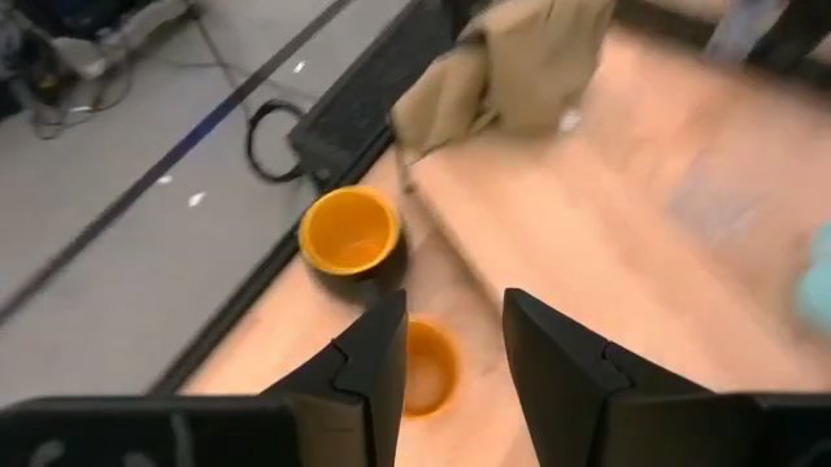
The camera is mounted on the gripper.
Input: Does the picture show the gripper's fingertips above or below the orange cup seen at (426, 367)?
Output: Above.
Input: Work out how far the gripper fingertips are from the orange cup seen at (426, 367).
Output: 32.3 centimetres.
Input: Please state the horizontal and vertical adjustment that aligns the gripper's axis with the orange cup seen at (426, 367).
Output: Left 0.4 centimetres and down 20.6 centimetres.
